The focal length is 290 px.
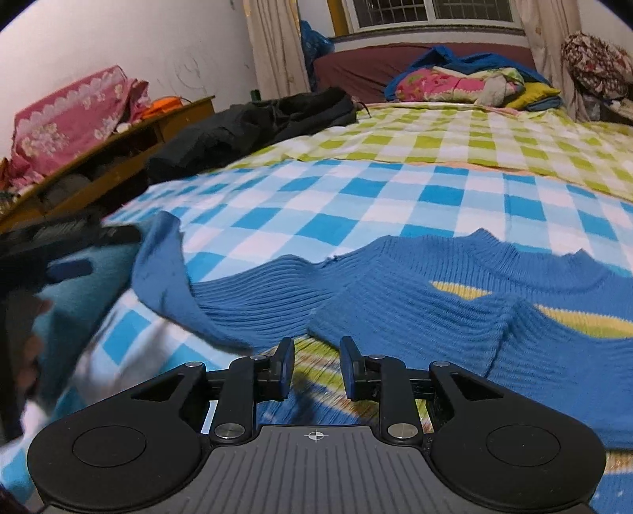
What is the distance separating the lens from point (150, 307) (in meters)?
0.263

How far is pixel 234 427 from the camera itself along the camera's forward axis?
57 mm

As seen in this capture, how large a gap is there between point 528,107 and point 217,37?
7.066ft

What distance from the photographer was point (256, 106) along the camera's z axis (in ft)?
2.396

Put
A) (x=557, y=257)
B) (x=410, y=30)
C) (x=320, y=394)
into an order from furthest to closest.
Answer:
(x=410, y=30) > (x=557, y=257) > (x=320, y=394)

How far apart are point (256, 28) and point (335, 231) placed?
7.637 ft

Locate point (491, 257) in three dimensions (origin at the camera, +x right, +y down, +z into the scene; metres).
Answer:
(0.150, -0.014, 0.223)

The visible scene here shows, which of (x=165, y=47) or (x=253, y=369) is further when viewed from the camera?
(x=165, y=47)

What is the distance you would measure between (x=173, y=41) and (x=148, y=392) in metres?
2.250

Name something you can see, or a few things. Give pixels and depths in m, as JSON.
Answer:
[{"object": "blue-checked sheet", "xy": [356, 198], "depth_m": 0.382}]

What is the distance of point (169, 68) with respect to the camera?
4.664ft

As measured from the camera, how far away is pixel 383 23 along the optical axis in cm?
164.1

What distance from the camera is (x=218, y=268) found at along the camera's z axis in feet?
1.002

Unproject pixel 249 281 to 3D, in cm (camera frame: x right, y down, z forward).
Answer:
(-5.8, 0.7, 25.0)

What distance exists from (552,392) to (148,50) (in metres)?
2.211

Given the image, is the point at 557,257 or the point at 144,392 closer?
the point at 144,392

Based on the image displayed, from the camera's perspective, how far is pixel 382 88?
1700 millimetres

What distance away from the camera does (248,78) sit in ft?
6.577
